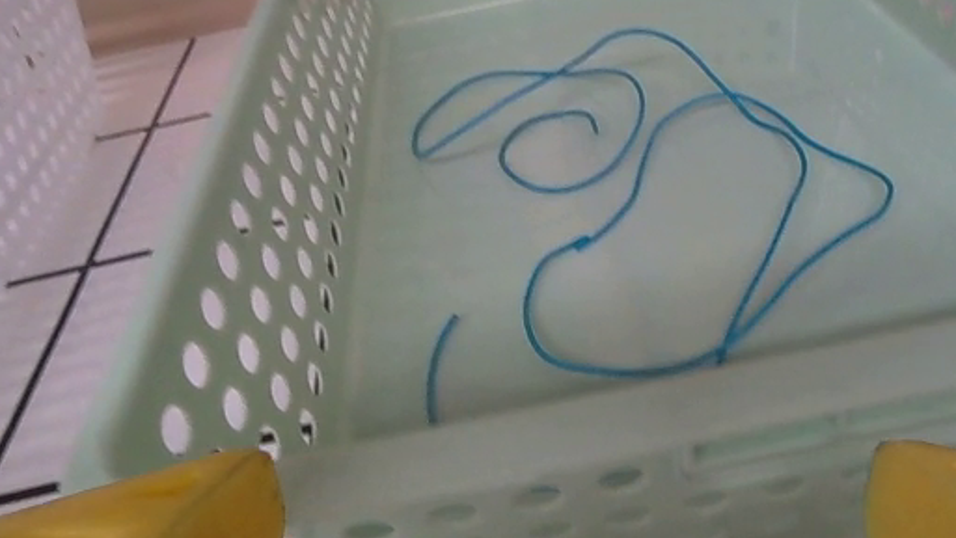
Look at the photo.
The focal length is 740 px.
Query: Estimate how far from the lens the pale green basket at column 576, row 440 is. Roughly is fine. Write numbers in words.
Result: one hundred nine millimetres
